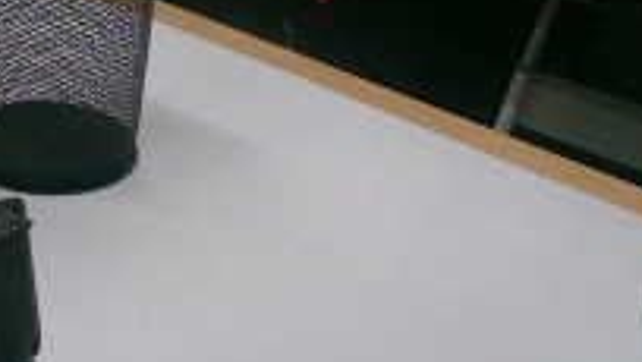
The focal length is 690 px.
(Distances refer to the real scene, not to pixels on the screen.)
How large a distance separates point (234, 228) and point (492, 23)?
1.529 m

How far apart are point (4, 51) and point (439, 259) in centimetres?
20.8

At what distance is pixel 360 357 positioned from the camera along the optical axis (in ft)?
0.830

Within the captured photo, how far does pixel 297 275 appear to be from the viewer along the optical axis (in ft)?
0.938

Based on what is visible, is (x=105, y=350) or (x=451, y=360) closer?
(x=105, y=350)

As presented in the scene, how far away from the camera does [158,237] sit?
285 mm

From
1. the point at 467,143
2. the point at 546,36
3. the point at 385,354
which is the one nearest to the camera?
the point at 385,354

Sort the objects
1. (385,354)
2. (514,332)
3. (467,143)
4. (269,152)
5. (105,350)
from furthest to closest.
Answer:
(467,143)
(269,152)
(514,332)
(385,354)
(105,350)

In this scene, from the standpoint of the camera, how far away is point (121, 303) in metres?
0.245

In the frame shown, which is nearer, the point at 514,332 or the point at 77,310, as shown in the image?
the point at 77,310

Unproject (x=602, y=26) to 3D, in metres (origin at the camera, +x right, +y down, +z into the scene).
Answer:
(0.674, -0.370, 1.662)

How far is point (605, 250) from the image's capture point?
372 mm

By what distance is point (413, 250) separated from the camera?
32.5 centimetres

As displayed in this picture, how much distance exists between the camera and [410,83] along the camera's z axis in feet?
6.074

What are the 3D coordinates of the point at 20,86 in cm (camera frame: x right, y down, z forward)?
(-12.1, -3.8, 26.9)

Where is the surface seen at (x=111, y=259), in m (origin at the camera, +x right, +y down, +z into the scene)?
(-0.082, 0.031, 0.266)

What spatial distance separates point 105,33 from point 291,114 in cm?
17.2

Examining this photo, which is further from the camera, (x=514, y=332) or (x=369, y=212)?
(x=369, y=212)

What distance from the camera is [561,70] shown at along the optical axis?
1738mm

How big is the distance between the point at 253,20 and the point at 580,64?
0.823 metres

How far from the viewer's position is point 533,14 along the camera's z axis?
165.1cm

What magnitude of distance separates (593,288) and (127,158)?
0.231 metres

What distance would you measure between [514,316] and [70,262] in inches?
7.32
